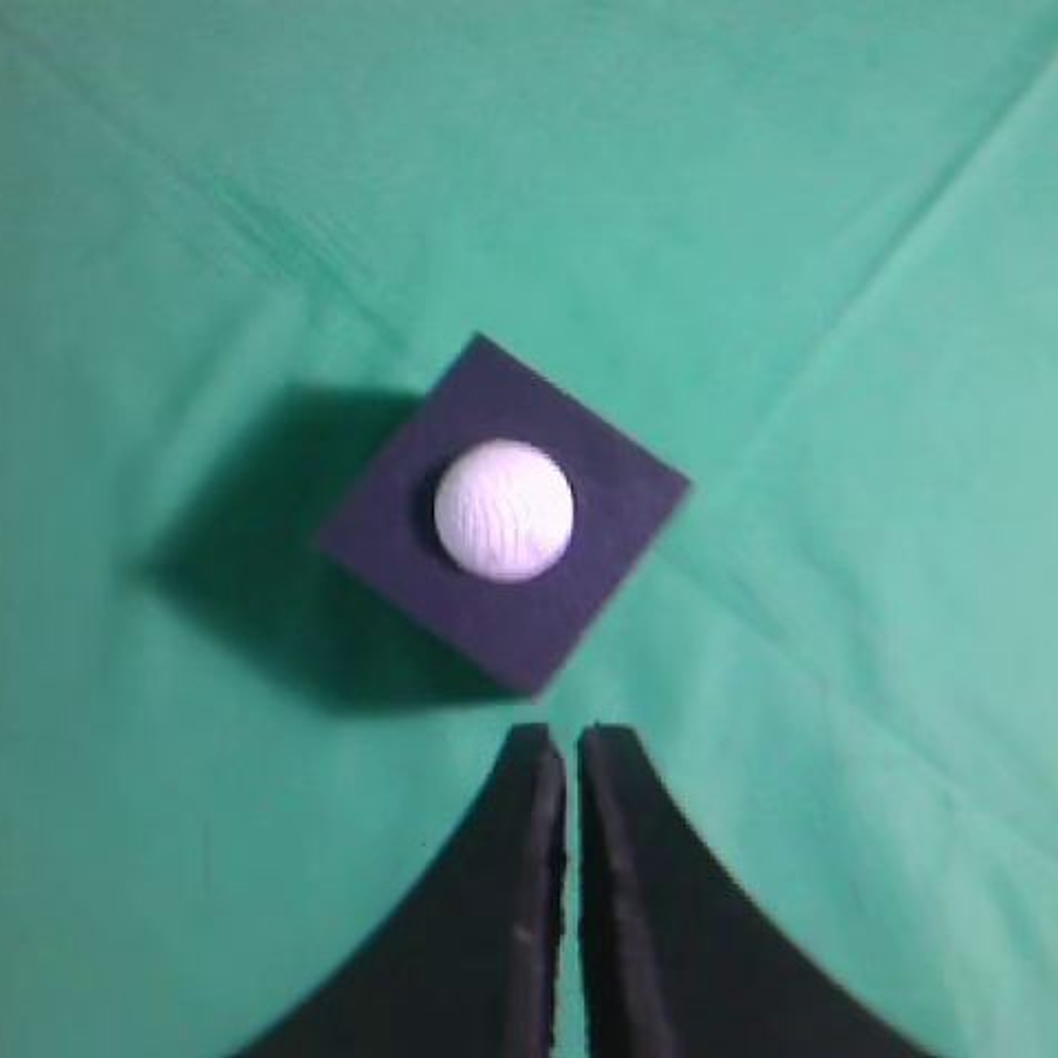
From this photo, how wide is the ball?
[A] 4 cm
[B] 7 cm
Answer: [A] 4 cm
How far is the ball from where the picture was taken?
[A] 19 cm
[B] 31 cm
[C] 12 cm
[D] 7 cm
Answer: [B] 31 cm
